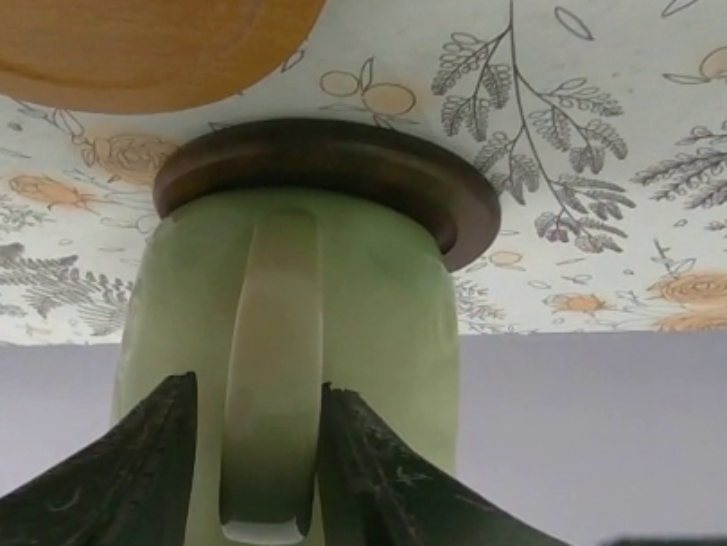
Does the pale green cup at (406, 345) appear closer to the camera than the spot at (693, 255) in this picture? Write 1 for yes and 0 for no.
1
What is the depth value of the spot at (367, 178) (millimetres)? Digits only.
177
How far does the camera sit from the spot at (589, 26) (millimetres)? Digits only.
136
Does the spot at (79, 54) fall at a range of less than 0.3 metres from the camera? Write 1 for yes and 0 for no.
1
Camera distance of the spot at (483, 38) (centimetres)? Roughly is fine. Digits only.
14
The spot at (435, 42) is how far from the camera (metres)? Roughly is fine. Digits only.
0.14
